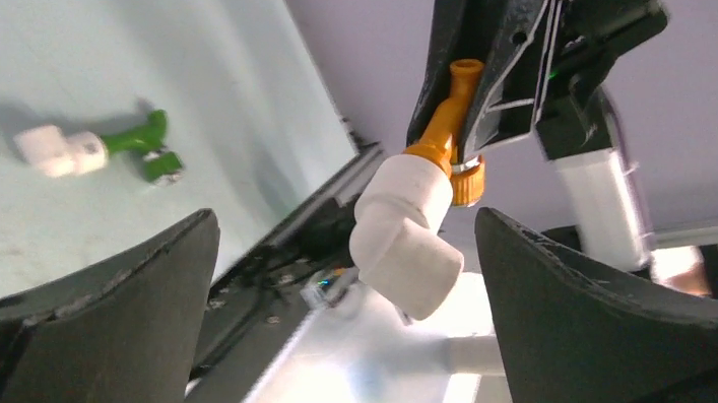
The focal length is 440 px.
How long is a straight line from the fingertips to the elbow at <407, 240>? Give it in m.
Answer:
0.034 m.
